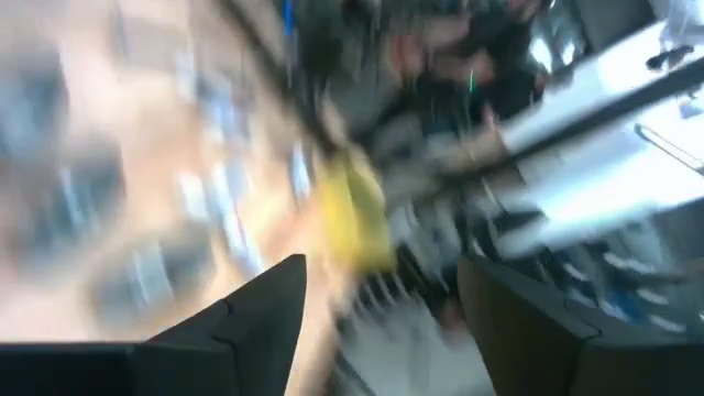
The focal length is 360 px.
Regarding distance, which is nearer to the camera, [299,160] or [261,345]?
[261,345]

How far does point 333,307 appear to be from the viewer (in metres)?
0.619

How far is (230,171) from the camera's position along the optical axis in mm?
538

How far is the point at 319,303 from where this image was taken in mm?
590

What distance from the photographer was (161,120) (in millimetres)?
465

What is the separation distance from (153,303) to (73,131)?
0.638ft

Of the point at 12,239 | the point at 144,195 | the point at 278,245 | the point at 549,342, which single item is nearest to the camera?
the point at 549,342

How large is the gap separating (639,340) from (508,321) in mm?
25

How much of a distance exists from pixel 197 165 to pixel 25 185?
19.4 cm

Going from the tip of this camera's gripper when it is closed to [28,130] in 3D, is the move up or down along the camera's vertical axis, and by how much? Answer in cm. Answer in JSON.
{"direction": "up", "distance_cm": 8.5}

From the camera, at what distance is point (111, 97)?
0.415 meters

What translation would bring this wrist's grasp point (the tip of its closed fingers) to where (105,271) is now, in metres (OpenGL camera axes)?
(-0.248, -0.047, -0.226)

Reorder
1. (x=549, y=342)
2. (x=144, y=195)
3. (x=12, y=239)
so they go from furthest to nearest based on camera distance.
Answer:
(x=144, y=195) > (x=12, y=239) > (x=549, y=342)

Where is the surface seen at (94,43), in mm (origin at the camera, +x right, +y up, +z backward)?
(-315, 192, -426)

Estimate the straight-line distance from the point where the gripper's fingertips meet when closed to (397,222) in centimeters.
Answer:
69.6

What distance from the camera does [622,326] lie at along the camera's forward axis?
0.063m

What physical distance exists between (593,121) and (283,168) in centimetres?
56.4

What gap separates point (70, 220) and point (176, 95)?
246 millimetres

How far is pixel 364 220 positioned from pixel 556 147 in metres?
0.393

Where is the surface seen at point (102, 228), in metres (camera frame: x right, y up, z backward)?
(-0.248, -0.026, -0.348)

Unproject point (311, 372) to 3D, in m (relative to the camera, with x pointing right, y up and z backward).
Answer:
(-0.062, -0.245, -0.510)

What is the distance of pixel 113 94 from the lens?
0.420 m

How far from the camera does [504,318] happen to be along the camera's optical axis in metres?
0.081

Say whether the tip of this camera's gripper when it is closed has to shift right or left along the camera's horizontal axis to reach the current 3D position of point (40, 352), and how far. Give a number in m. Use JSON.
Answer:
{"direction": "left", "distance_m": 0.041}

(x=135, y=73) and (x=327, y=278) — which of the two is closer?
(x=135, y=73)

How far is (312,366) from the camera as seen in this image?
1.699 feet

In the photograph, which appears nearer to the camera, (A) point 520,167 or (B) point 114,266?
(B) point 114,266
